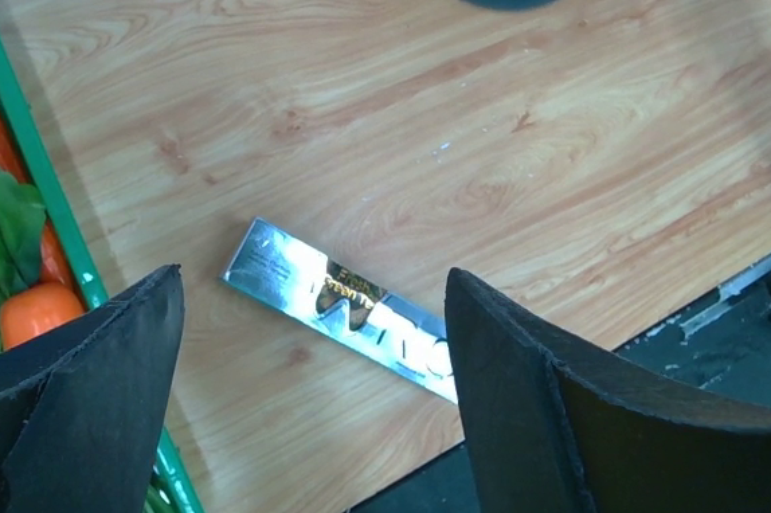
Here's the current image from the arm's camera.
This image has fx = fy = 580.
forward gap from the gripper tips along the tool axis to the green tray near column 12, row 100:
17.9 cm
L/R offset from the fingertips to the green tray near column 12, row 100:
17.6 cm left
